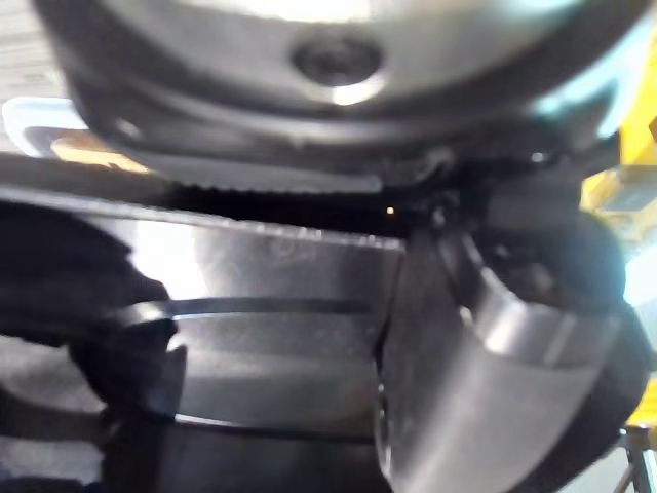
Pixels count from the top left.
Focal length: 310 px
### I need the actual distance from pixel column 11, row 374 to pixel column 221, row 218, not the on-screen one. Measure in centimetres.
About 14.8 cm apart.

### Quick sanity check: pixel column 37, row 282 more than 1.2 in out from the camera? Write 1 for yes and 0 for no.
1

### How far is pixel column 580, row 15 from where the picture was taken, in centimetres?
Approximately 6.2 cm.

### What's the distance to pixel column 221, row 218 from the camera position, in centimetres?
Around 5.7 cm.

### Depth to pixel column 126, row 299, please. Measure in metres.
Pixel column 126, row 299 sits about 0.070 m away.

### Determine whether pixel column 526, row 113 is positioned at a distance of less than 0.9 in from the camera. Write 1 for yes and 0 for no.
0

